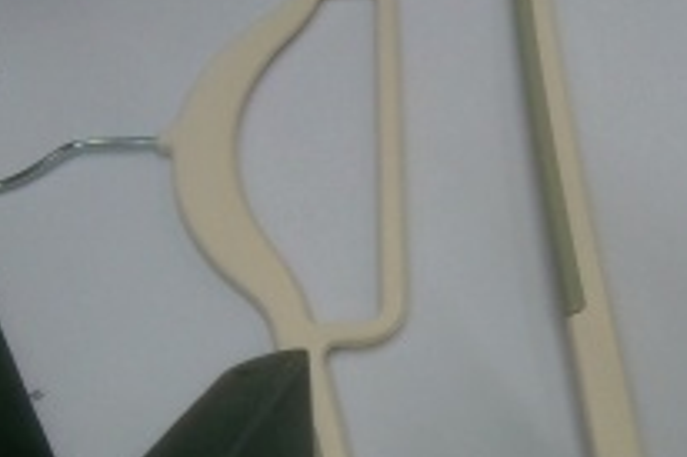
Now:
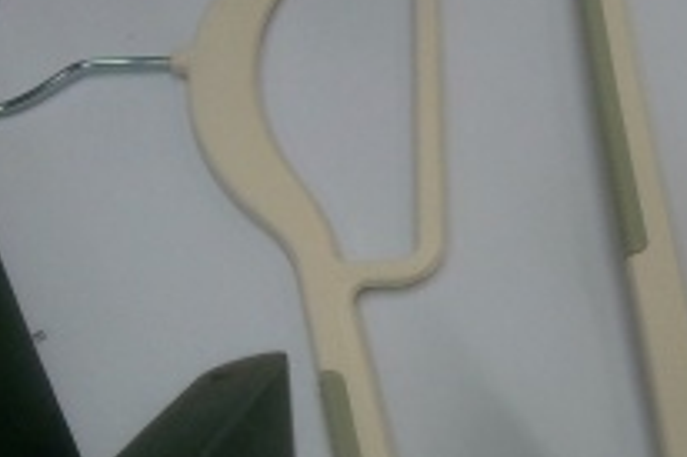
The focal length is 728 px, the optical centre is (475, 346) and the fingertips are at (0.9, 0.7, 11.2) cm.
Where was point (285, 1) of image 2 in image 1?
[259, 87]
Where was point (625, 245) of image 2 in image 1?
[565, 305]
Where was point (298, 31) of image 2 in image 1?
[271, 115]
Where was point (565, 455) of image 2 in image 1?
out of view
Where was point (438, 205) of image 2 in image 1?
[399, 271]
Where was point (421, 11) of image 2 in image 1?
[383, 95]
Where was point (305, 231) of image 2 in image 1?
[280, 296]
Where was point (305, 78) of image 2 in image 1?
[278, 157]
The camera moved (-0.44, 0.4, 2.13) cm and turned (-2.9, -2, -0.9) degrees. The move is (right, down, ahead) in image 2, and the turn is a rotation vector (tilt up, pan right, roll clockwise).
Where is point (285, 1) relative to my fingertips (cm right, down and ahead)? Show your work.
Same point in image 1: (259, 87)
Lens distortion: small
With the camera's turn undone = (259, 87) rotated by (2.9, 2, 0.9) degrees = (287, 44)
Parallax in y = 44 - 1 = 43 px
Pixels from centre = 44 - 346 = -302 px
Depth = (focal length * move down - pixels from centre * move ahead) / parallax = (728 * 0.4 - (-302) * 2.13) / 43 = (291.2 - (-643.26)) / 43 = 934.46 / 43 = 21.7 cm
Right of the camera = (x - centre x) * depth / focal length = (285 - 475) * 21.7 / 728 = -5.7 cm
Down from the camera = (y - centre y) * depth / focal length = (1 - 346) * 21.7 / 728 = -10.3 cm
From the fingertips = (right, down, depth) - fingertips = (-5.7, -10.3, 21.7) - (0.9, 0.7, 11.2) = (-6.6, -11.0, 10.5) cm
Between the fingers? no
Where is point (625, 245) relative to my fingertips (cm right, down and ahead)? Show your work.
Same point in image 1: (565, 305)
Lens distortion: small
With the camera's turn undone = (565, 305) rotated by (2.9, 2, 0.9) degrees = (592, 269)
Parallax in x = 592 - 625 = -33 px
Pixels from centre = 592 - 475 = 117 px
Depth = (focal length * move right - pixels from centre * move ahead) / parallax = (728 * (-0.44) - 117 * 2.13) / (-33) = (-320.32 - 249.21) / (-33) = -569.53 / (-33) = 17.3 cm
Right of the camera = (x - centre x) * depth / focal length = (625 - 475) * 17.3 / 728 = 3.6 cm
Down from the camera = (y - centre y) * depth / focal length = (245 - 346) * 17.3 / 728 = -2.4 cm
From the fingertips = (right, down, depth) - fingertips = (3.6, -2.4, 17.3) - (0.9, 0.7, 11.2) = (2.7, -3.1, 6.1) cm
Between the fingers? no
